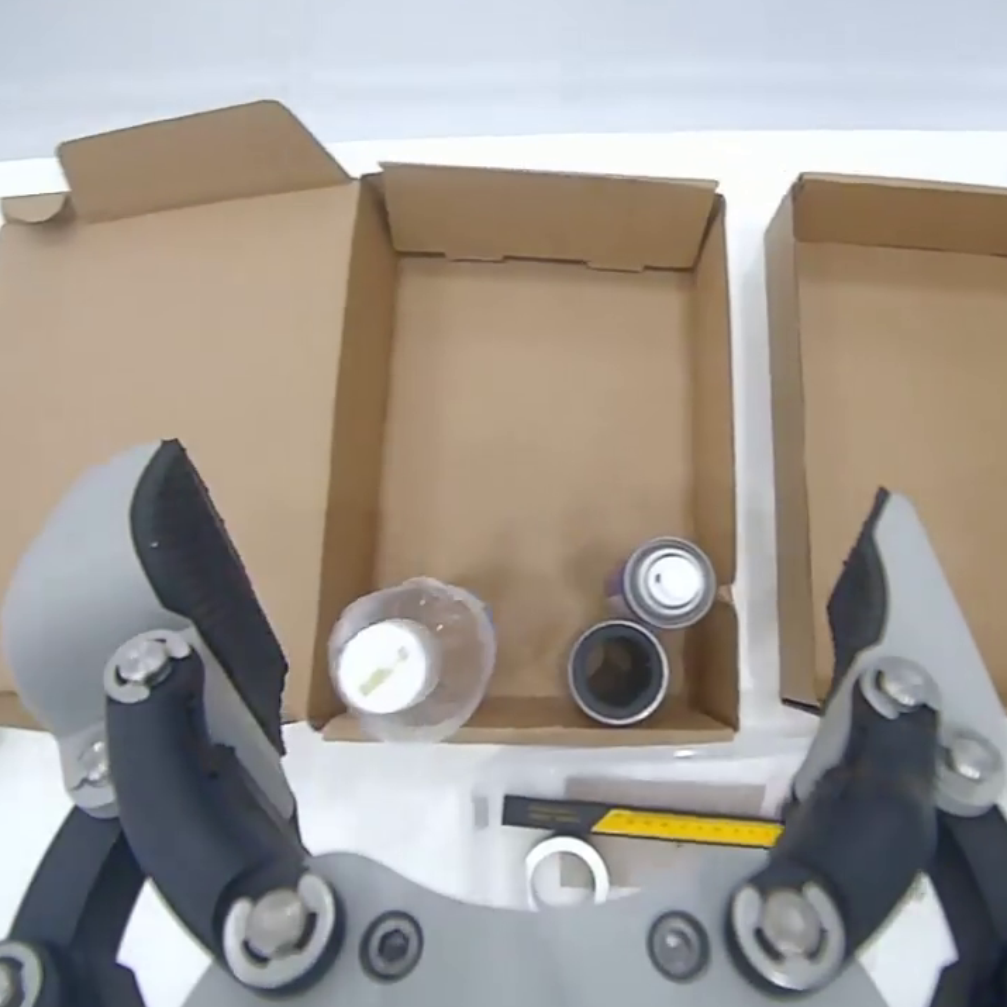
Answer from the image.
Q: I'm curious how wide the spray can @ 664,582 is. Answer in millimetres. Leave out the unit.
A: 46
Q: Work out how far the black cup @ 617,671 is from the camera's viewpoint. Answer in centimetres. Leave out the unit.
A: 34.5
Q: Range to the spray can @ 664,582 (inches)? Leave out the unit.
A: 12.5
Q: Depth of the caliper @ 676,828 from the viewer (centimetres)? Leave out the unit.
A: 37.8
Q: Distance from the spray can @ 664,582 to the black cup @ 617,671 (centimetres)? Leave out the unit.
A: 6.0
